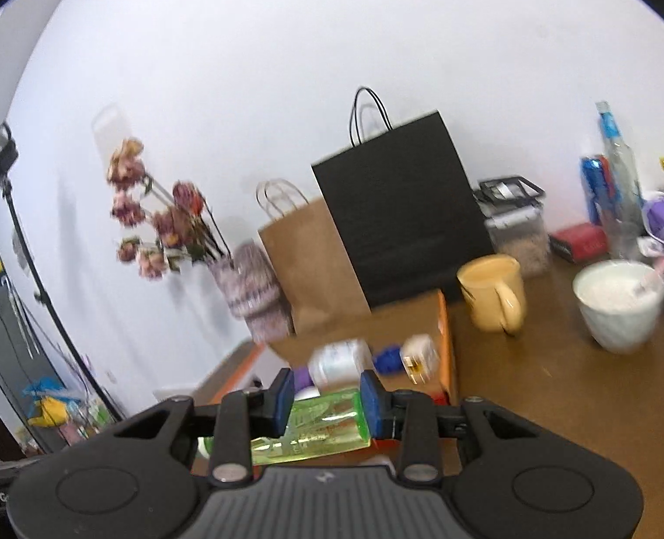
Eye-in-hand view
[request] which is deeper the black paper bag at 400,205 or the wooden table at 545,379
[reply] black paper bag
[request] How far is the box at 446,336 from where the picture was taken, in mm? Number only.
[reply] 343
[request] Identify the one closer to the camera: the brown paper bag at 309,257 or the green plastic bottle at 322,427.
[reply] green plastic bottle
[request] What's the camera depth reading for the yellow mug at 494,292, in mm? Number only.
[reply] 401
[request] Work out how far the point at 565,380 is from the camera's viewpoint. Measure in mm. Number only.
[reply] 267
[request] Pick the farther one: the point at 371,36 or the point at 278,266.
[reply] point at 278,266
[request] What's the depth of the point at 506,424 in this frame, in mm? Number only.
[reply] 71
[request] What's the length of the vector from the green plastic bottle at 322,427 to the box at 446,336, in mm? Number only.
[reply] 258
